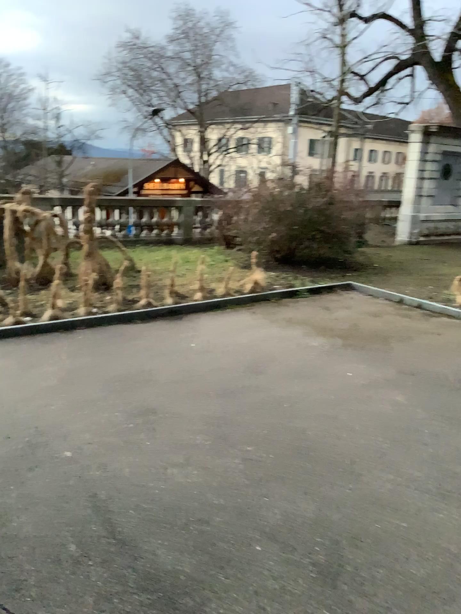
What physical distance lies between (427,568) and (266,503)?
73cm

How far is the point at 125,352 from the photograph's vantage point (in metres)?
4.35

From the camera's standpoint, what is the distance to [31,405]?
3328mm

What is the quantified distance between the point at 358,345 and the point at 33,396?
9.29ft

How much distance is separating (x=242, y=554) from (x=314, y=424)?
48.9 inches

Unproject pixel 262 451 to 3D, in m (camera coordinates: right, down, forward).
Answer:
(0.18, 0.86, 2.90)

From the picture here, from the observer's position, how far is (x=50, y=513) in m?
2.30

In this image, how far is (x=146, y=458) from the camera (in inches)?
109

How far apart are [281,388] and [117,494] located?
1.60m

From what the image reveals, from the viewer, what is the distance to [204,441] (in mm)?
2973

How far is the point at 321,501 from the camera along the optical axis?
8.11ft

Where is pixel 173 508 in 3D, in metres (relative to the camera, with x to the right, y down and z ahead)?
(-0.26, 0.97, 2.37)

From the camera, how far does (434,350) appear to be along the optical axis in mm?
4652

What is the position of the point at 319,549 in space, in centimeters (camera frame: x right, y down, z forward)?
(38, 105, 215)

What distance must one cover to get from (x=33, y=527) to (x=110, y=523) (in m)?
0.32

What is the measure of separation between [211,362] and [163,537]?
2.09 metres

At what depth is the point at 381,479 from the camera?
2.67 meters

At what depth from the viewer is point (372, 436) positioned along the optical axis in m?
3.10
